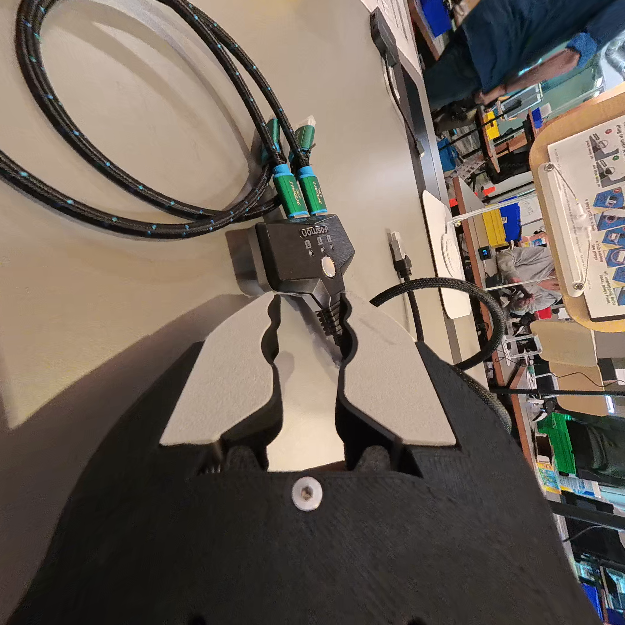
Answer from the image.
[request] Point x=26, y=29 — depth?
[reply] Point x=26, y=29 sits about 10.3 cm away.
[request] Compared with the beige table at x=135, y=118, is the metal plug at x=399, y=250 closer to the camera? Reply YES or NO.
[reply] NO
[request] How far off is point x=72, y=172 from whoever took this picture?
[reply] 11.1 cm, roughly.
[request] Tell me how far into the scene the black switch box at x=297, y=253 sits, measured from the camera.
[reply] Depth: 15.6 cm.
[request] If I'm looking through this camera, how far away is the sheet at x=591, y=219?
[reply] Roughly 39.7 cm from the viewpoint.
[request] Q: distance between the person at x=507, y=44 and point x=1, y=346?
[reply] Looks like 210.3 cm.
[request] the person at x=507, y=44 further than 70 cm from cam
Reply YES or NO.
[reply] YES
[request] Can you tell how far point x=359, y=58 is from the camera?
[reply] I'd estimate 35.6 cm.
